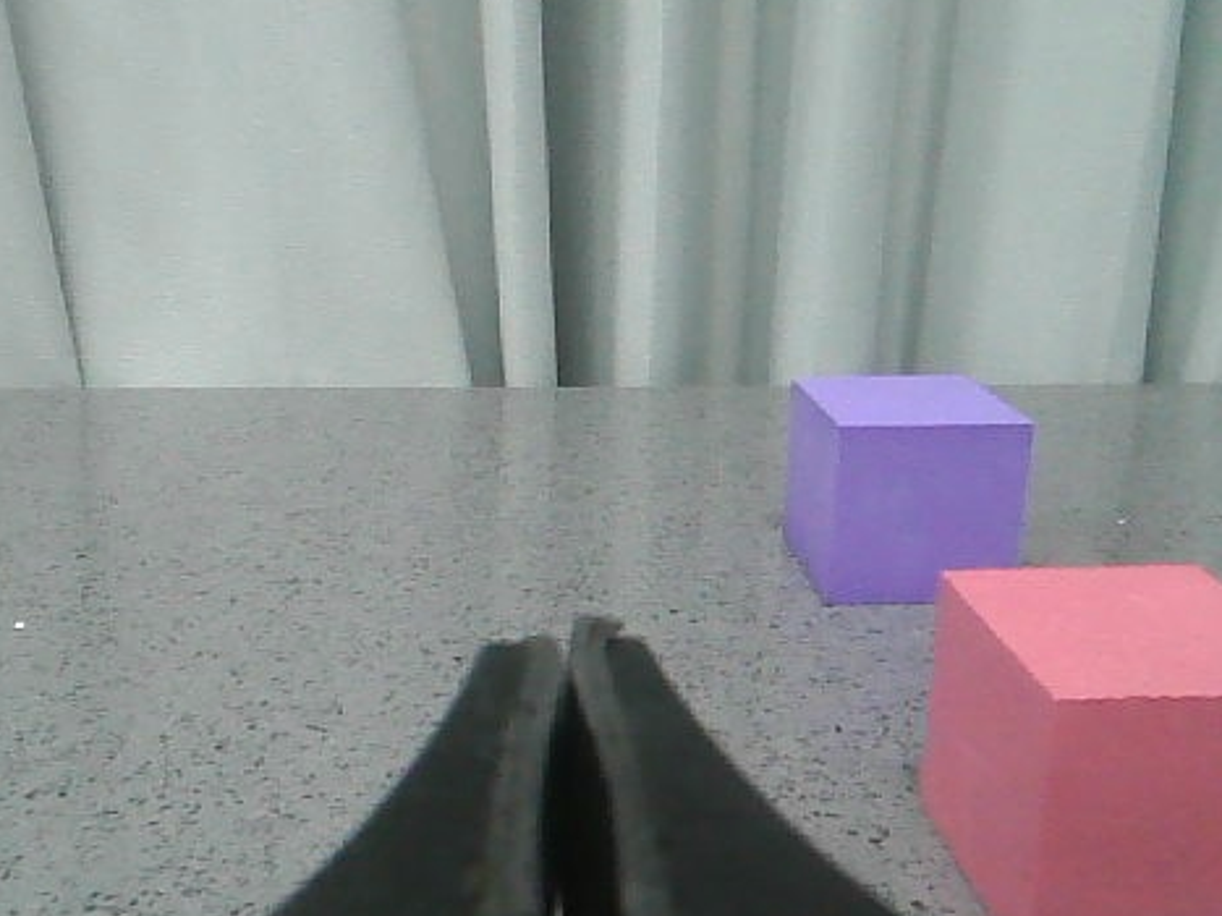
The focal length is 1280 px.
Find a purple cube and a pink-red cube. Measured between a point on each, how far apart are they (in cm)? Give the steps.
Purple cube: at (909, 464), depth: about 39.5 cm
Pink-red cube: at (1142, 757), depth: about 23.6 cm
Difference in the image plane: about 4.9 cm
Depth difference = 39.5 - 23.6 = 15.9 cm
Distance = sqrt(difference in the image plane^2 + depth difference^2) = sqrt(4.9^2 + 15.9^2) = 16.6 cm
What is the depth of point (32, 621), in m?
0.396
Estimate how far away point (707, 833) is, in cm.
7.8
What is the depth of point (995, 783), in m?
0.259
